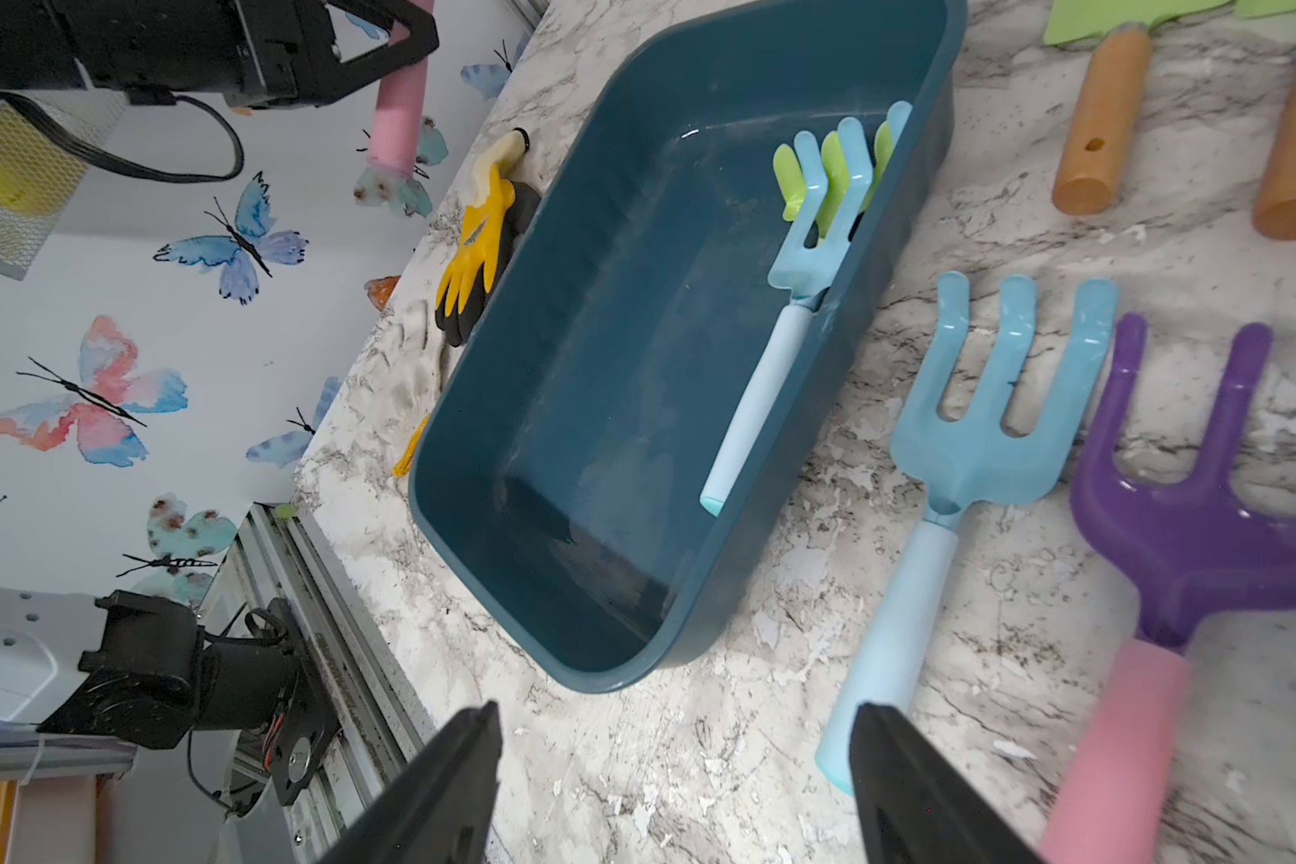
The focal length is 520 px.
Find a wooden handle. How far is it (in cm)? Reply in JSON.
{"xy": [1100, 137], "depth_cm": 21.7}
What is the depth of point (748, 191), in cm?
35.2
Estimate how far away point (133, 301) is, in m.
0.558
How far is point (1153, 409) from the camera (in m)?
0.200
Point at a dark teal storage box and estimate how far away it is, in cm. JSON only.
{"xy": [581, 419], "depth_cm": 37.5}
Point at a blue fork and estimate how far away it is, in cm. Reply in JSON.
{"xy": [975, 464], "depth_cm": 22.0}
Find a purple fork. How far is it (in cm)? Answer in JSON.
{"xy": [1209, 555], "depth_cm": 17.0}
